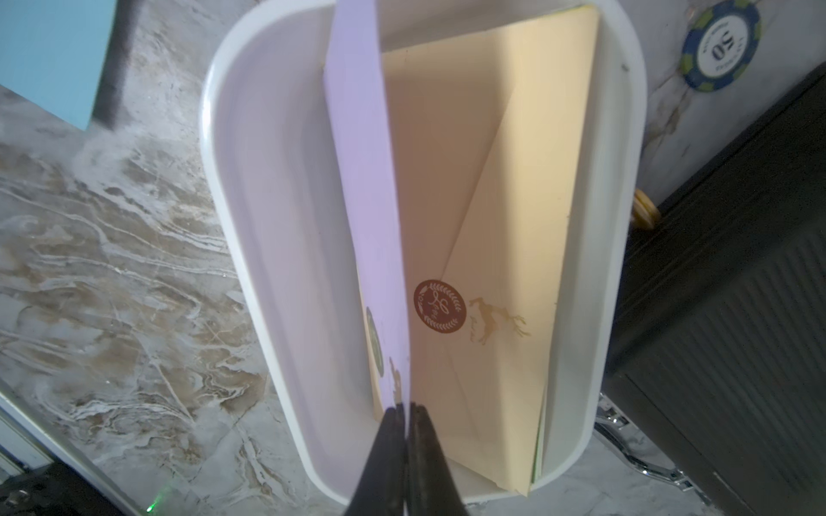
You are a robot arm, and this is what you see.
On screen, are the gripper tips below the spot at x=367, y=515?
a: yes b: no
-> b
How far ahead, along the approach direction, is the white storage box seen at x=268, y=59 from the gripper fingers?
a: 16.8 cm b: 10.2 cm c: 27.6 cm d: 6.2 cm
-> d
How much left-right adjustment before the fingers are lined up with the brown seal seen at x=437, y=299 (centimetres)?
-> right 1.4 cm
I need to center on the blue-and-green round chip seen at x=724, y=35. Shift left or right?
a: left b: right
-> b
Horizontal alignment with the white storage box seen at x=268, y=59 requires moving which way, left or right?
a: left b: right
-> a
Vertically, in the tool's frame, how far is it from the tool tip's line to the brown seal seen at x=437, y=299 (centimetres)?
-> up 0.7 cm
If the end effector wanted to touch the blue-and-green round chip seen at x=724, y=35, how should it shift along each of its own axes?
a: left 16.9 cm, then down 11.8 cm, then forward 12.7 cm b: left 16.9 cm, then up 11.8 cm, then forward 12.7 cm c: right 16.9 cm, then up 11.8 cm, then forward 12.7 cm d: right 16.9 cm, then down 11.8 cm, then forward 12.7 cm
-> c
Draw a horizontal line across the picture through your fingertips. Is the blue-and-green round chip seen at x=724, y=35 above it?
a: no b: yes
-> b
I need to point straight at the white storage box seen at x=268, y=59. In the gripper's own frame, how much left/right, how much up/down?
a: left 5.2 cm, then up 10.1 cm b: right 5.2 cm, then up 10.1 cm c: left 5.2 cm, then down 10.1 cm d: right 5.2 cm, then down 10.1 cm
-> a
